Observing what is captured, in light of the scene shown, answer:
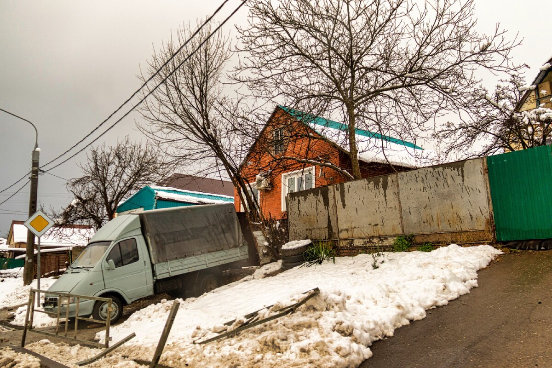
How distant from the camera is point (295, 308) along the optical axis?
201 inches

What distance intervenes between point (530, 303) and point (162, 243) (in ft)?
28.4

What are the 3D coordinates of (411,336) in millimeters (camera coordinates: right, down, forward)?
(1763, 1985, 4816)

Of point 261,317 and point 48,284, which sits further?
point 48,284

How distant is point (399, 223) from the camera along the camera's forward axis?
9797 millimetres

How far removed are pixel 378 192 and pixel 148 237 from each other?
656 centimetres

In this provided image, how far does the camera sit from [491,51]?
395 inches

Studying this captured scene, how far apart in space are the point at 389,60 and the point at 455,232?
5.32 metres

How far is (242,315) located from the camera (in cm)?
587

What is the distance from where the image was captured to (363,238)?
34.5 feet

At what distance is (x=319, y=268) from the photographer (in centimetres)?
958

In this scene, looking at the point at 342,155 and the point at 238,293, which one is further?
the point at 342,155

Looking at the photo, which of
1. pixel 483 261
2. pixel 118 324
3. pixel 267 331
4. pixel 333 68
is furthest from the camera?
pixel 333 68

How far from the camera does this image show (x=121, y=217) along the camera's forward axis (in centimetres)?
1083

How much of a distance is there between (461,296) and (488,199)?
333 cm

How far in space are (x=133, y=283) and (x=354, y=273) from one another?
19.0ft

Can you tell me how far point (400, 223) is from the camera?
32.1 ft

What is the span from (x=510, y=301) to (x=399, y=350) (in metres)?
2.17

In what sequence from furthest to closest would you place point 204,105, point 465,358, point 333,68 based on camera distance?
point 204,105 > point 333,68 > point 465,358

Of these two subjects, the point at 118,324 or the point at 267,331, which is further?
the point at 118,324

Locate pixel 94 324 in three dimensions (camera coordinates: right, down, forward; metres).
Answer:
(-4.77, 3.69, 9.71)

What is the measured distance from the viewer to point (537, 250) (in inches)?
314

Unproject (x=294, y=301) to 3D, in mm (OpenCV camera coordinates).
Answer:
(266, 1675, 5258)
